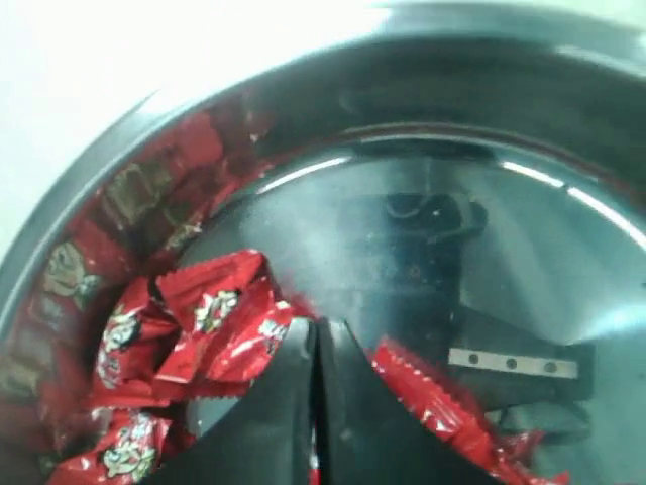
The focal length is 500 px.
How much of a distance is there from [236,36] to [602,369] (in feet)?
0.454

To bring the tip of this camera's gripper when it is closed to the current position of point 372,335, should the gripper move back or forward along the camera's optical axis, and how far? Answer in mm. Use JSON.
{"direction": "forward", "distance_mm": 23}

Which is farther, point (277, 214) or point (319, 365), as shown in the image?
point (277, 214)

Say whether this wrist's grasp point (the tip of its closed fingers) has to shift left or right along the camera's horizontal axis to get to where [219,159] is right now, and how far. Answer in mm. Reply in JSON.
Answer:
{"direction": "left", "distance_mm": 26}

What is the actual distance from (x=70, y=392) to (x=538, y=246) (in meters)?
0.138

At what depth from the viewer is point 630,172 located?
12.0cm

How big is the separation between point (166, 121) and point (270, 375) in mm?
62

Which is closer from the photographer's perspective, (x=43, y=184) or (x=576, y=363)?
(x=576, y=363)

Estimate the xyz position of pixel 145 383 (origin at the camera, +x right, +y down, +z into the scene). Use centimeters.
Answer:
(-4.9, 4.5, 13.9)

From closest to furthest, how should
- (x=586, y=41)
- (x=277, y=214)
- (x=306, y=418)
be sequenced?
(x=306, y=418) < (x=586, y=41) < (x=277, y=214)

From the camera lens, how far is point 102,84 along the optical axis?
0.525ft

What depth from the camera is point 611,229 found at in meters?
0.132

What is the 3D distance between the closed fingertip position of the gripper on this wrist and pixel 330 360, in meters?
0.027

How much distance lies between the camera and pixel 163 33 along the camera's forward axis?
6.08 inches

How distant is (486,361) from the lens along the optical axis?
136 mm

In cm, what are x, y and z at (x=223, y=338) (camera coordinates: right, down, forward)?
(-2.6, 3.1, 13.2)

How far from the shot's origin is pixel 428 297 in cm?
14.0

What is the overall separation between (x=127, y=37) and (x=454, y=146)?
0.347 ft

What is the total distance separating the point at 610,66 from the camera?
0.098m

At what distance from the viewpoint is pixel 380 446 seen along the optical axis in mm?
67

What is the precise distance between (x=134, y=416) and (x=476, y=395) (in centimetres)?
9.6

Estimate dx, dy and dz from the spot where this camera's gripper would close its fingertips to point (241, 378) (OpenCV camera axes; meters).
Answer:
(-0.020, 0.009, 0.010)

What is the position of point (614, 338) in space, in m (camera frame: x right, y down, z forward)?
(0.077, 0.031, 0.133)

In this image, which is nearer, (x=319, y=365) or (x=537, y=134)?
(x=319, y=365)

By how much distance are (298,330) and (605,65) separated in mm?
82

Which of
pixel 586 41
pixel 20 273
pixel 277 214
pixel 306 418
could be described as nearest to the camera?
pixel 306 418

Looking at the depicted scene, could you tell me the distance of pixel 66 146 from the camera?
164 millimetres
